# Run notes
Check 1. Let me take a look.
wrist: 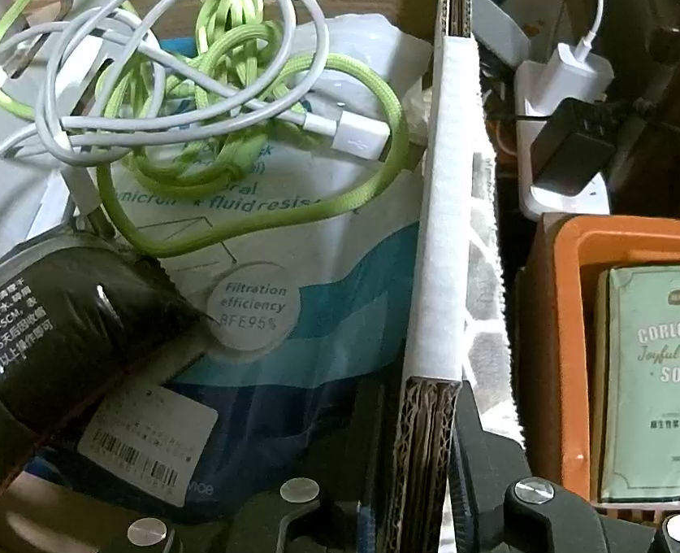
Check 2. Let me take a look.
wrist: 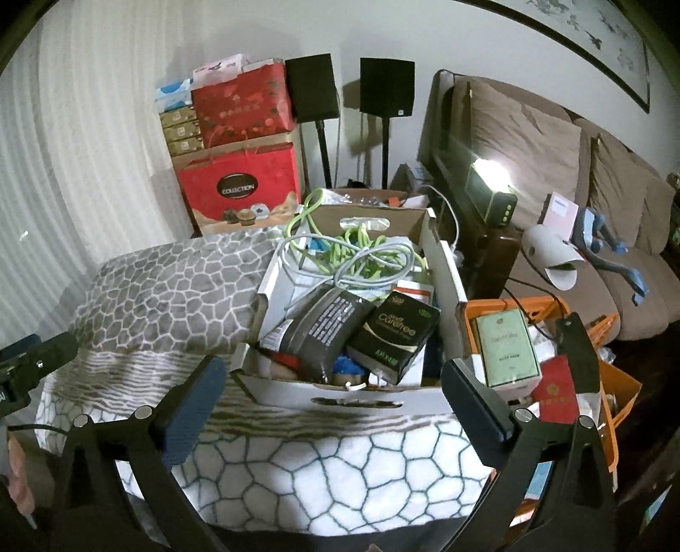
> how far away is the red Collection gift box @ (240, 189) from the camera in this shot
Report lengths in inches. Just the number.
26.0
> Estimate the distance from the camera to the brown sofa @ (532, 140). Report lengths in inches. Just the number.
24.2
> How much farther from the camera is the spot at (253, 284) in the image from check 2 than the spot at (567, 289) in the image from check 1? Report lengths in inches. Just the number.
3.9
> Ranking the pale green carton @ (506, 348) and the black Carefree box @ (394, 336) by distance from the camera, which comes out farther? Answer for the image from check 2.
pale green carton
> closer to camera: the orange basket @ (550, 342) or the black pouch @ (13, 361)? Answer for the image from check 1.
black pouch
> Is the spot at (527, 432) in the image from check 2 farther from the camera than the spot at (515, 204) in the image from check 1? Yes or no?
No.
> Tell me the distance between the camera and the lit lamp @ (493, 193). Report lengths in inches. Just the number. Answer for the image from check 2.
16.0
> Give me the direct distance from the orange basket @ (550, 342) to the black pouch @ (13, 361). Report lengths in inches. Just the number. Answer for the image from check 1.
8.9
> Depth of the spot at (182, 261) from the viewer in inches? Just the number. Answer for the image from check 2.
15.0
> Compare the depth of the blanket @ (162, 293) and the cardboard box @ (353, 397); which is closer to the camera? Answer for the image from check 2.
cardboard box
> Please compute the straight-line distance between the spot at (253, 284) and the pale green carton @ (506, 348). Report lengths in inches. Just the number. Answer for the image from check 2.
14.2
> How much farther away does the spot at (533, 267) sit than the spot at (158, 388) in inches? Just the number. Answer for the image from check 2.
14.6
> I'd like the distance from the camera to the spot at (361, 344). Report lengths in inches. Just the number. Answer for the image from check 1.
5.2
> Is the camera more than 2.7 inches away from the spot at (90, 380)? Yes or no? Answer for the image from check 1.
Yes.
